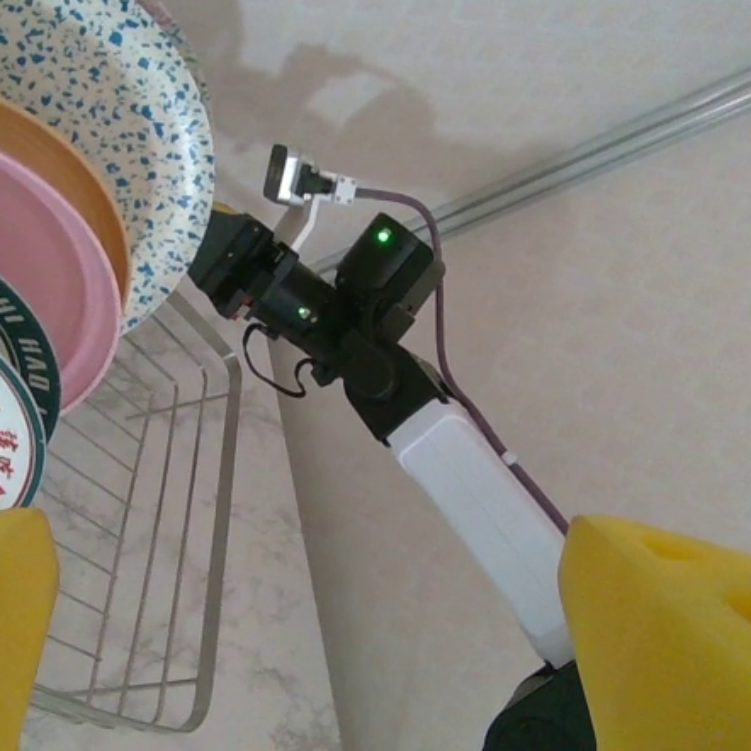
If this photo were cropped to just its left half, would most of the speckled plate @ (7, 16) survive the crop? Yes.
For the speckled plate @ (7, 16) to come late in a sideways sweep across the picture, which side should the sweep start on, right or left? Right.
